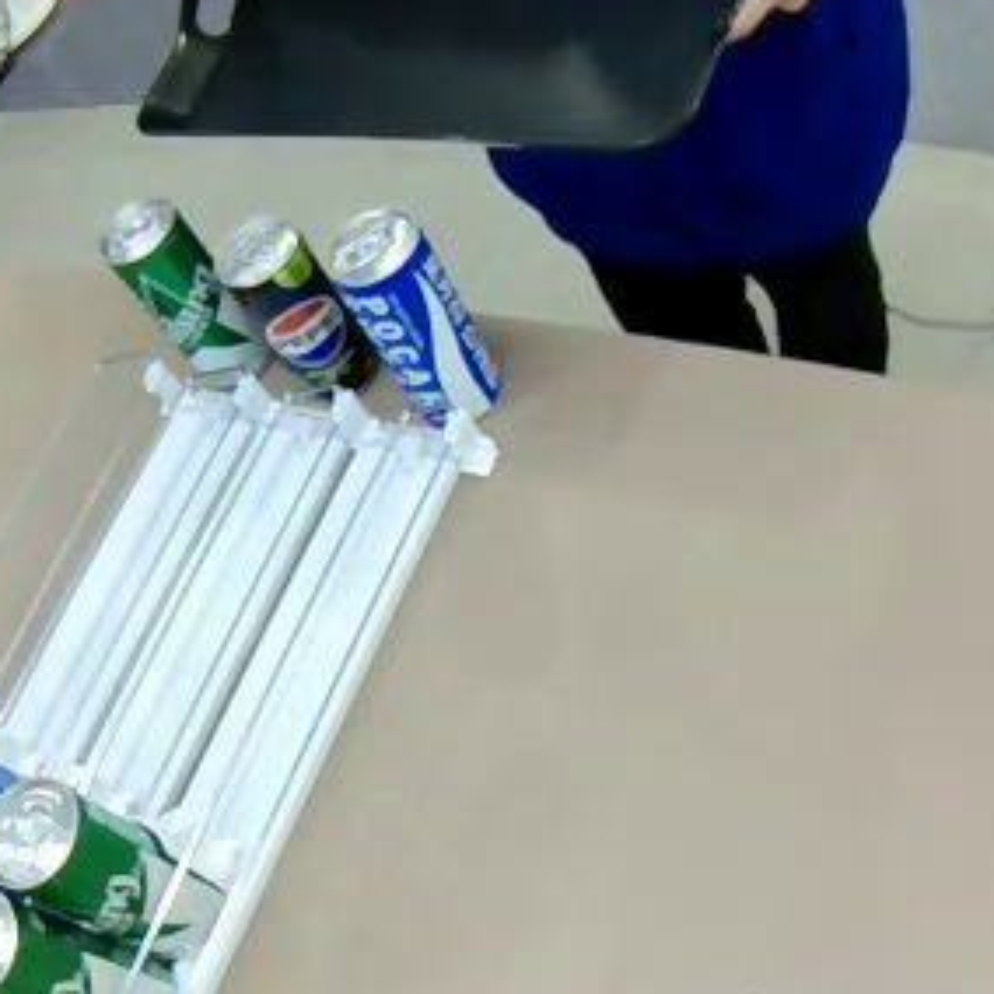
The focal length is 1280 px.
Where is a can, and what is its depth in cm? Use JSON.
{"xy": [390, 274], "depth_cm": 61.5}
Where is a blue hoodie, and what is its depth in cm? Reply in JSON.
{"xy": [778, 162], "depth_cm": 85.5}
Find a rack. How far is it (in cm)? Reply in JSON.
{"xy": [159, 642], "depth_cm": 72.5}
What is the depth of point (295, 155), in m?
2.243
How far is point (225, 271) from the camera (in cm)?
68.0
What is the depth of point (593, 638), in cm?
62.8
